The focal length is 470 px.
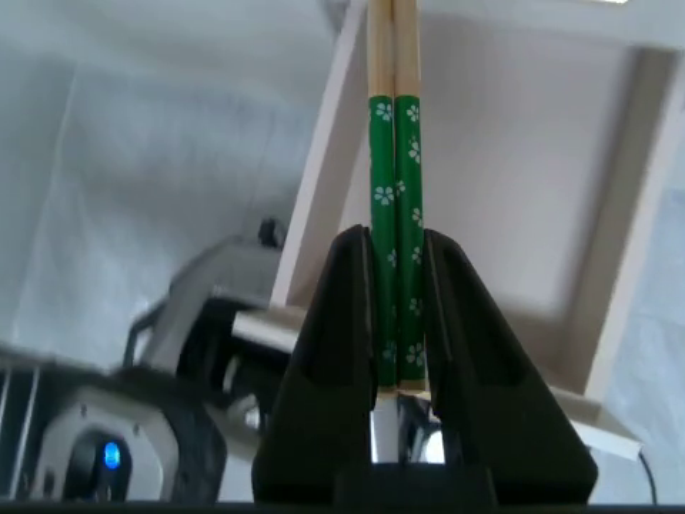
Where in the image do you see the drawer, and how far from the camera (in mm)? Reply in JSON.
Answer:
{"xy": [520, 186], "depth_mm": 614}

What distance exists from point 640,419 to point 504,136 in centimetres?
68.4

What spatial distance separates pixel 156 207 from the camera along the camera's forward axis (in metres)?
1.151

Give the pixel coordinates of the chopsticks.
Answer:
[391,172]

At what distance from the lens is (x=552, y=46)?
0.589 metres

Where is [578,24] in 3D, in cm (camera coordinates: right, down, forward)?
(20.4, -20.0, 39.4)

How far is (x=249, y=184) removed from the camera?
1.080 m

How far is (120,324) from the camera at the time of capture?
3.922ft

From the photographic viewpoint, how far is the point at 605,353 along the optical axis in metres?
0.456

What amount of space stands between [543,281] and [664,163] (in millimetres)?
208

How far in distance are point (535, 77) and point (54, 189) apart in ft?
3.856

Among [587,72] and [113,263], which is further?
[113,263]

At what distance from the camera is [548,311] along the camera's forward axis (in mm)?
608

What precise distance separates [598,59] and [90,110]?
1151 millimetres

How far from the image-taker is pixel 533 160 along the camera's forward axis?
2.001 feet

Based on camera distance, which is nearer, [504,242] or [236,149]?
[504,242]

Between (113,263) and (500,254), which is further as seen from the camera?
(113,263)

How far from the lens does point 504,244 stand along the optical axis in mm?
621

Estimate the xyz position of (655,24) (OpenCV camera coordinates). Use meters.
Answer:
(0.255, -0.188, 0.368)
